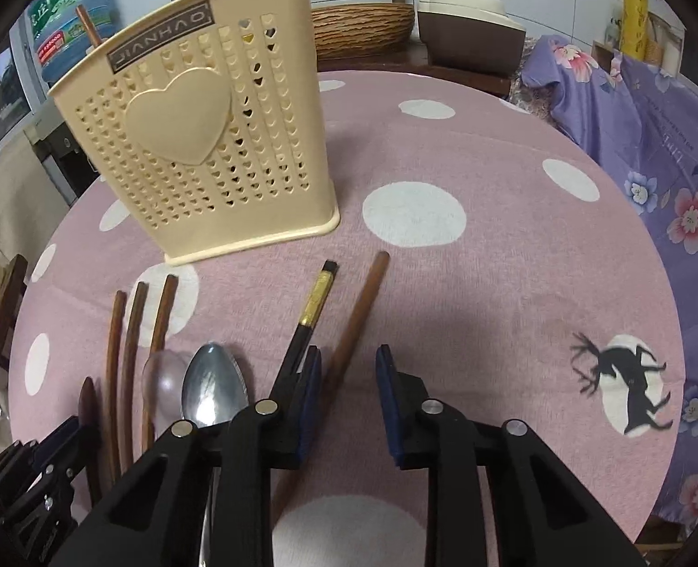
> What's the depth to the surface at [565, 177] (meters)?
0.205 meters.
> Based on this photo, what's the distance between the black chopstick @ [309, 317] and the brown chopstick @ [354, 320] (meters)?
0.023 meters.
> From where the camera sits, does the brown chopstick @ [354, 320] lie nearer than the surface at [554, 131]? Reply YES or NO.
YES.
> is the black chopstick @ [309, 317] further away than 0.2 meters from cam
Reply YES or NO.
NO.
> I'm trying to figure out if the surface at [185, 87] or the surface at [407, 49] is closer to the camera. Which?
The surface at [185, 87].
